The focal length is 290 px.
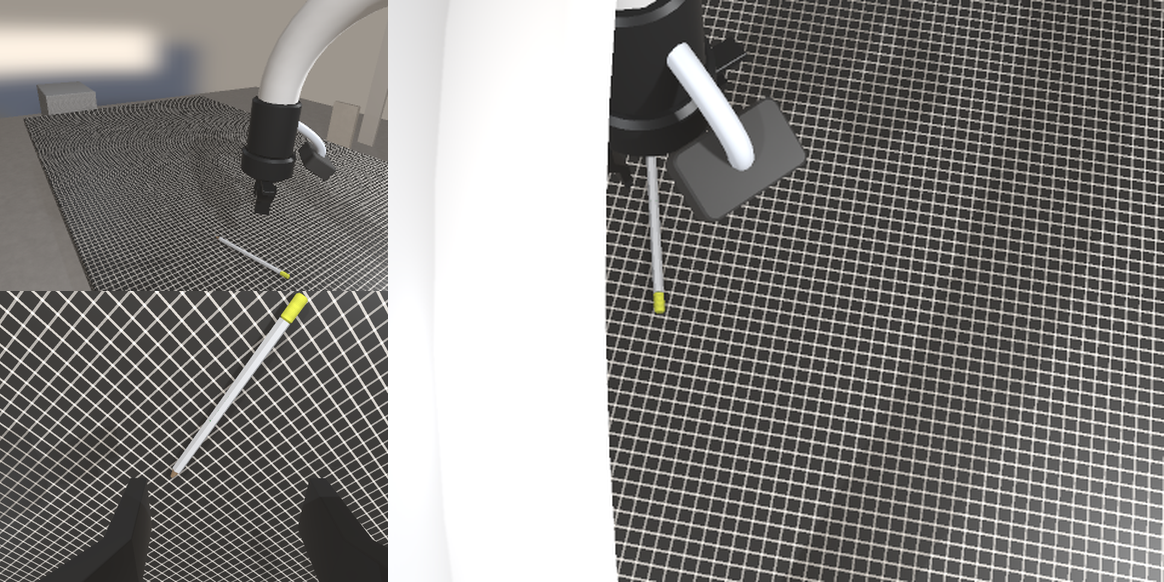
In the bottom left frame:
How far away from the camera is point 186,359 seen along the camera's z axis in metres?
0.18

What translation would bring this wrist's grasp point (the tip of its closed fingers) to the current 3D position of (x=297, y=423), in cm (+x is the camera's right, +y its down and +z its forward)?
(6.2, -3.2, 10.4)

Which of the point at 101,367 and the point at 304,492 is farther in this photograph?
the point at 304,492

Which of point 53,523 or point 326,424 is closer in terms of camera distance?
point 326,424

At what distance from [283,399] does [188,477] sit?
0.09m

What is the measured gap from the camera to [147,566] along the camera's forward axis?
28.3 cm

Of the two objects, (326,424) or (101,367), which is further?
(326,424)

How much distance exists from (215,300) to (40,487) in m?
0.19

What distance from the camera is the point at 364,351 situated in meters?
0.17

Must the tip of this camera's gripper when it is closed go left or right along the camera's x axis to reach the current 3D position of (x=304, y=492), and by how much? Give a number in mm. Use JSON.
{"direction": "right", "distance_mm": 80}

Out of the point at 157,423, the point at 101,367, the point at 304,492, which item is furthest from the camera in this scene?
the point at 304,492

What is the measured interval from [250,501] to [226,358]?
12.3 centimetres

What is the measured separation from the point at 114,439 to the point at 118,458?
17 mm

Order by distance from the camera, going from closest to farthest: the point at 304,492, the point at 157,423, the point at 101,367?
the point at 101,367 → the point at 157,423 → the point at 304,492

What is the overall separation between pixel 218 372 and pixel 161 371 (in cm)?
3.6

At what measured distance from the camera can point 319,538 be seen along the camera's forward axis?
3.25 inches

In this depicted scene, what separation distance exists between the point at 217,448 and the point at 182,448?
2.6 centimetres

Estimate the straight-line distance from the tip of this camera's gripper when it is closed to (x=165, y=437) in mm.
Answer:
116

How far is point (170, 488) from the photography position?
230 millimetres

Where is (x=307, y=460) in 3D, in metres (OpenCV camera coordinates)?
(0.086, 0.018, 0.216)

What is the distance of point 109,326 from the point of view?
6.55 inches

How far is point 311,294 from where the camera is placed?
158mm

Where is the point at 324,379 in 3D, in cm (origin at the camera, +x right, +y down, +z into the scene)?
(8.4, -3.6, 18.4)

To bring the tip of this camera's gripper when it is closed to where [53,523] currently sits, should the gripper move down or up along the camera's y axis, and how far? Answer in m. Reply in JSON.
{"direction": "down", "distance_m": 0.053}

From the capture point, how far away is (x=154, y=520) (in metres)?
0.25

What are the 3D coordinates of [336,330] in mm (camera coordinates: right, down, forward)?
(84, -62, 168)

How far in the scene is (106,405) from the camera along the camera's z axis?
19.2cm
